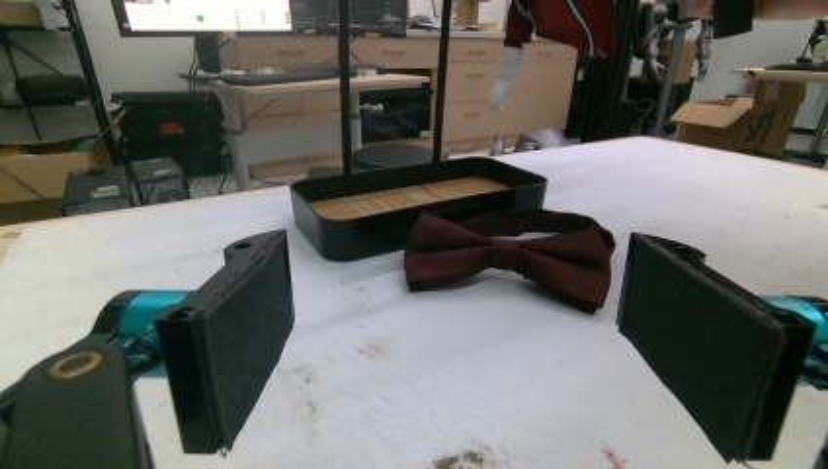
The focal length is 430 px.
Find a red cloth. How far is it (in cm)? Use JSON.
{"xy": [452, 251], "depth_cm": 25.7}
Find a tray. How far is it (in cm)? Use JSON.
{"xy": [334, 200], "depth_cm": 36.5}
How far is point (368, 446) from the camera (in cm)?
15.6
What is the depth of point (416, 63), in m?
2.664
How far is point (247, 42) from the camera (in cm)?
222.7
